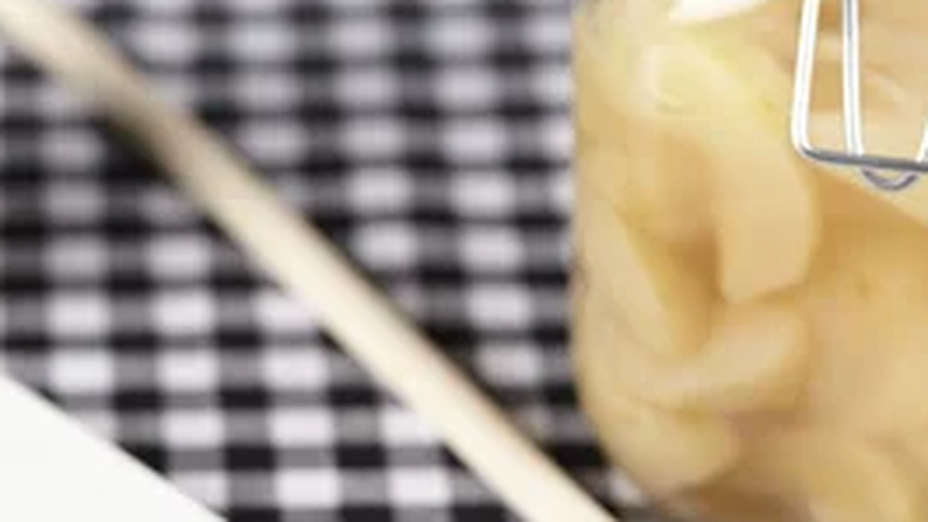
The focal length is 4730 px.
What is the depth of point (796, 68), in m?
0.730
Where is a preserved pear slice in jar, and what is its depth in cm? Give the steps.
Location: (740, 159)
Opposite edges: (698, 33), (782, 289)
Size in pixels = √((782 - 698)² + (289 - 33)²) = 269 px
Physical size ≈ 4.3 cm
Depth = focal length × physical size / size in pixels = 4730 × 4.3 / 269 = 75.6 cm
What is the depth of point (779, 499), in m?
0.788
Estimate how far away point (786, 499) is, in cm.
78.7
